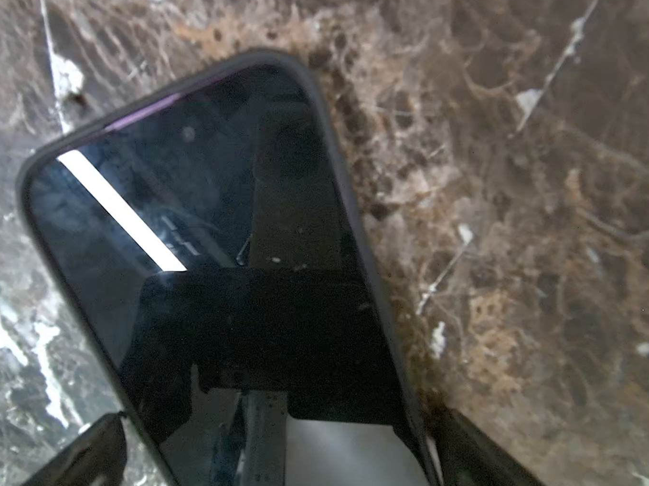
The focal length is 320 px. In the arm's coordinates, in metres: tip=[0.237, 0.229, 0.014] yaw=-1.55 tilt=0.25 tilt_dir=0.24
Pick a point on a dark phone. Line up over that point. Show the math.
Dark phone: at (219, 240)
Spot straight below the gripper: (277, 422)
Gap right in the picture ≈ -0.016 m
Gap up in the picture ≈ 0.052 m
Picture right, in the arm's axes = (cos(yaw), sin(yaw)) = (cos(-1.55), sin(-1.55)) = (0.021, -1.000)
Picture up, in the arm's axes = (-sin(yaw), cos(yaw)) = (1.000, 0.021)
Move = gap right × picture right + gap up × picture up = -0.016 × (0.021, -1.000) + 0.052 × (1.000, 0.021) = (0.052, 0.017) m
Goal = tip + move = (0.237, 0.229) + (0.052, 0.017) = (0.289, 0.246) m
Distance to move = √(0.052² + 0.017²) = 0.055 m
Lined up already (within 0.02 m)? 0.055 ≥ 0.02, so no
